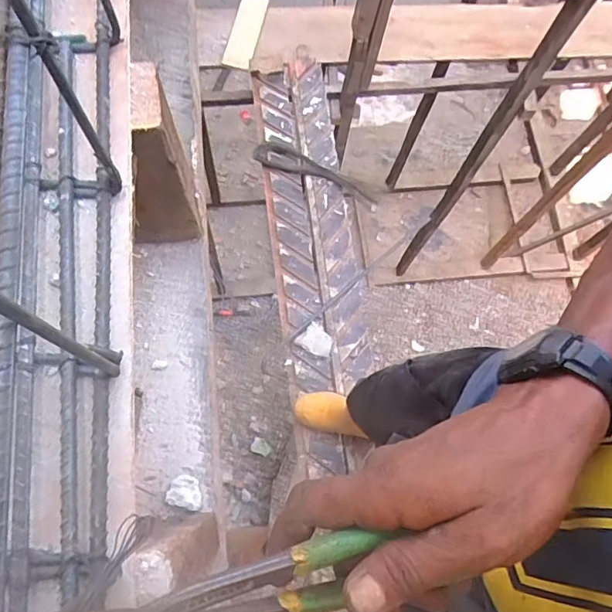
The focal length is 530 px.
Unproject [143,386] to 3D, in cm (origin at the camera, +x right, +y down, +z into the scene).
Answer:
(-21.1, 10.5, 68.7)

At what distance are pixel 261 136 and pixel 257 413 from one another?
164.8 centimetres

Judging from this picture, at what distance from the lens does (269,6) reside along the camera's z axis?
6.445 feet

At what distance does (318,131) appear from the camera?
1.674 m

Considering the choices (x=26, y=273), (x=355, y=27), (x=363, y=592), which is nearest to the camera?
(x=363, y=592)

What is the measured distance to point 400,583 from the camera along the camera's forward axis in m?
0.224

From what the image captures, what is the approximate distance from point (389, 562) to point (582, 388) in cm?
12.3

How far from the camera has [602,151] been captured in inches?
88.46

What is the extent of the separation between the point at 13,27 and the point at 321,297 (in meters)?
1.198

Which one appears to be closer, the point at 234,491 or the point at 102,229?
the point at 102,229

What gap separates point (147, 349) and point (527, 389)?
1.765 ft

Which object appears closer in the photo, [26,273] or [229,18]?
[26,273]

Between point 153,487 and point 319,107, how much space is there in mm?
1408

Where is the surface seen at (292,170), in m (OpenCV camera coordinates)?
(-0.041, -0.405, 1.612)

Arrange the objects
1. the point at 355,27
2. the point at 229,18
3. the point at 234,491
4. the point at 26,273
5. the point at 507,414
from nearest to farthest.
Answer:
the point at 507,414, the point at 26,273, the point at 355,27, the point at 229,18, the point at 234,491

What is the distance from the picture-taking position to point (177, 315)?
0.709 m

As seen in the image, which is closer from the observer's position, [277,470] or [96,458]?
[96,458]

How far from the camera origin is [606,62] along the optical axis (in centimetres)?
200.7

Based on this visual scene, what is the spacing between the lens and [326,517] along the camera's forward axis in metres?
0.243

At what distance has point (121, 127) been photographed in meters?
0.485

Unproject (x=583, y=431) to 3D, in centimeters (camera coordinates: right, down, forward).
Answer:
(12.9, 5.8, 24.8)

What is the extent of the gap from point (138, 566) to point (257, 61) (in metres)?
1.707

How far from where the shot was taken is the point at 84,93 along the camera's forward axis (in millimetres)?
494
